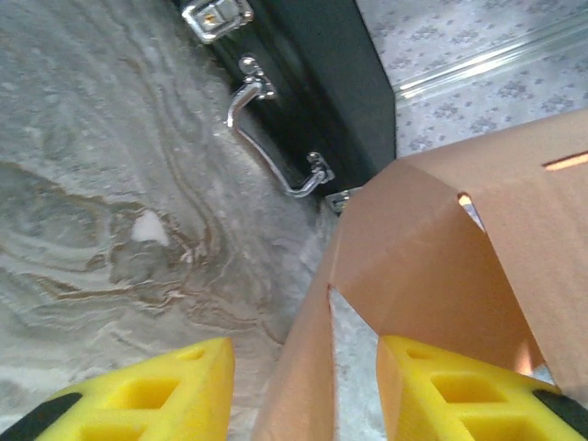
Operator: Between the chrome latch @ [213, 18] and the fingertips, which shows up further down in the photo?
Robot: The fingertips.
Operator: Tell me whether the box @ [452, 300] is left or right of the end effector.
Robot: Right.
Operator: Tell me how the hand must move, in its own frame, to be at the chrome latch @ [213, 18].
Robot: 0.055 m left, then 0.089 m up, then 0.180 m forward.
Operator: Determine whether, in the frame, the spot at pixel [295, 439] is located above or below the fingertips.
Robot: Below.
